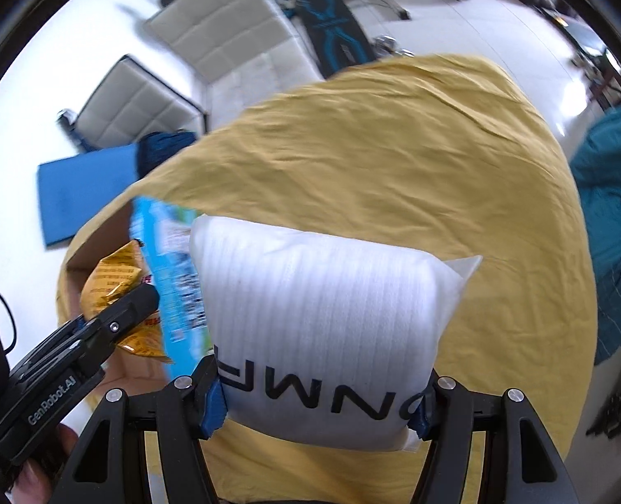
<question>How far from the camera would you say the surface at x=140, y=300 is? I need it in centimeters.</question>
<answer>11.6 cm</answer>
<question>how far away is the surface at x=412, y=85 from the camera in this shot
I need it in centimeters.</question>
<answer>23.8 cm</answer>
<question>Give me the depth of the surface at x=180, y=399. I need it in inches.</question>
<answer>2.4 in</answer>
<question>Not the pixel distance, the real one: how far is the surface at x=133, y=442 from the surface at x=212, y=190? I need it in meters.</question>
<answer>0.308 m</answer>
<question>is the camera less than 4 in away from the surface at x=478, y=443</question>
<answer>no</answer>
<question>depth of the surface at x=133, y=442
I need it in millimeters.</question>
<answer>48 mm</answer>
